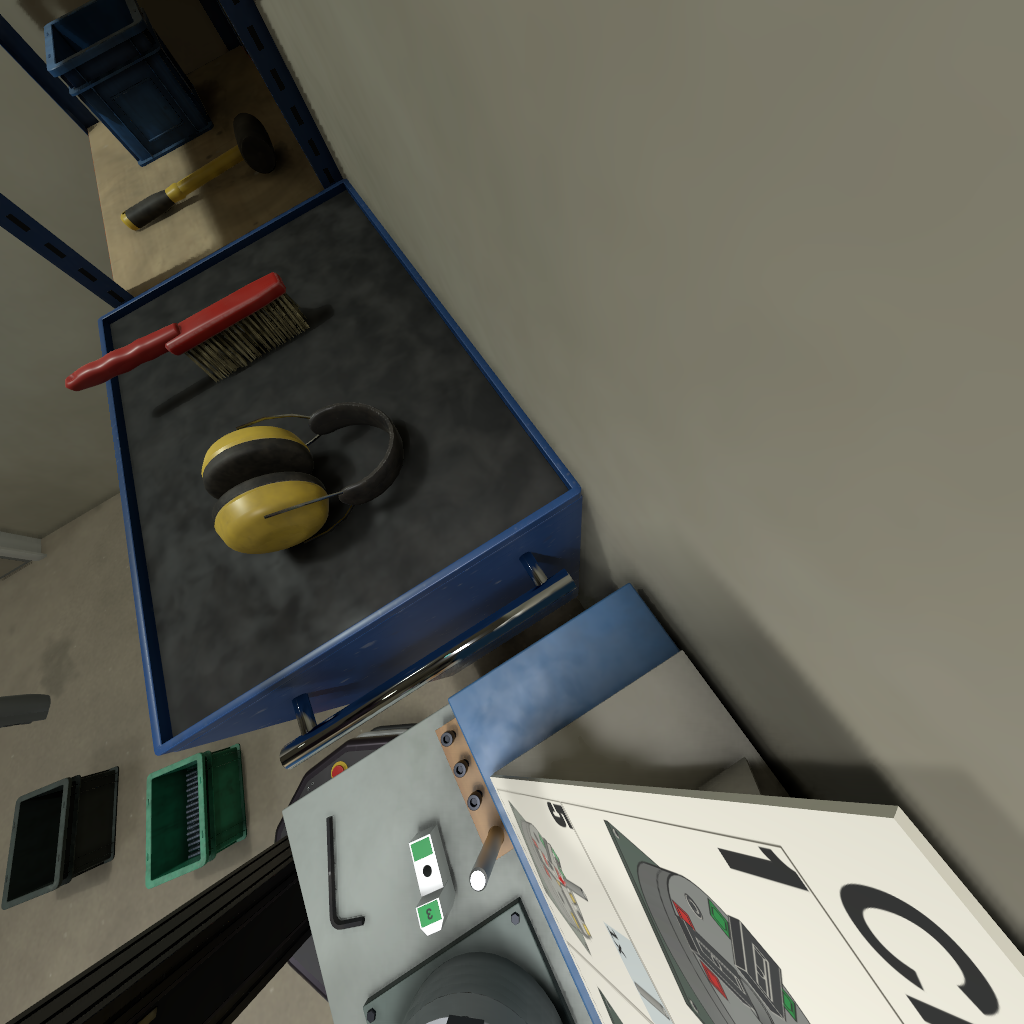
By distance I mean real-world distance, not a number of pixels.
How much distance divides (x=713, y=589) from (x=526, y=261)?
8.08 inches

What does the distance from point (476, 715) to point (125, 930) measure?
1835 millimetres

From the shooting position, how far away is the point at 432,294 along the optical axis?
466mm

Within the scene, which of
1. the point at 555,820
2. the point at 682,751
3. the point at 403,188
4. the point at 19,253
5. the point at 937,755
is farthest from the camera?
the point at 19,253

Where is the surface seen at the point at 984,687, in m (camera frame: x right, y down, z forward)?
(0.120, 0.045, 0.092)

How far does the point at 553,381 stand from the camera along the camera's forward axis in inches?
9.86

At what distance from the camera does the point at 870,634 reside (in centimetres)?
11.7

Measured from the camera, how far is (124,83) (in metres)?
0.699

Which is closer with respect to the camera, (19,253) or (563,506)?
(563,506)

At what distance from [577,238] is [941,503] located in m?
0.137

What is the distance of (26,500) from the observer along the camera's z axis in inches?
62.32

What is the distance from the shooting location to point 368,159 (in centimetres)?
37.7

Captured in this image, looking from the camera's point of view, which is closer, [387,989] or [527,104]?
[527,104]

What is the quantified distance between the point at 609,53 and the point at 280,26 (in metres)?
0.600

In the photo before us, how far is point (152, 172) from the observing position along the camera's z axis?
0.766 m

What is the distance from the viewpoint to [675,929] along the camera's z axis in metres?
0.130

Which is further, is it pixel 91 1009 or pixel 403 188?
pixel 91 1009

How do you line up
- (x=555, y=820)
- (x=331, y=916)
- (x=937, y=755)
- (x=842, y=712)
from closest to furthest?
1. (x=937, y=755)
2. (x=842, y=712)
3. (x=555, y=820)
4. (x=331, y=916)

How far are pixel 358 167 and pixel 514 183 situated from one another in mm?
455

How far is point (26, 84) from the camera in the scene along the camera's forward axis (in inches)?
33.87

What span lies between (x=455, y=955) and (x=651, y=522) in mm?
444

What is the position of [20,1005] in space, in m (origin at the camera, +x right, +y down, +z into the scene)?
(-1.520, 1.526, 1.115)

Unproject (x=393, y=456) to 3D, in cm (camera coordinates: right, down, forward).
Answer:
(-12.0, -5.6, 36.6)
